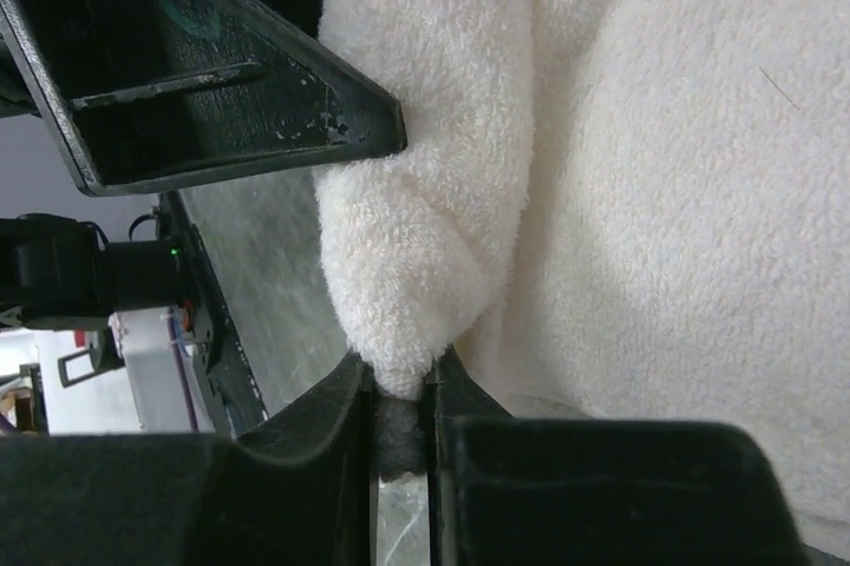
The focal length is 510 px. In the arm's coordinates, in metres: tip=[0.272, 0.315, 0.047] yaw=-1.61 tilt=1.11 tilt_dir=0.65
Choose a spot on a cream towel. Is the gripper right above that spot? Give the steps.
Cream towel: at (699, 126)
Where the gripper would land: (488, 331)
Gap right in the image ≈ 0.062 m
Gap up in the image ≈ 0.057 m
Image right, in the arm's axes = (cos(yaw), sin(yaw)) = (cos(-1.61), sin(-1.61)) = (-0.039, -0.999)
Image up, in the arm's axes = (-sin(yaw), cos(yaw)) = (0.999, -0.039)
Move = gap right × image right + gap up × image up = 0.062 × (-0.039, -0.999) + 0.057 × (0.999, -0.039) = (0.055, -0.064) m
Target = tip + move = (0.272, 0.315) + (0.055, -0.064) = (0.327, 0.251) m
Distance to move = √(0.055² + (-0.064)²) = 0.084 m
Lined up (within 0.02 m)? 0.084 ≥ 0.02, so no
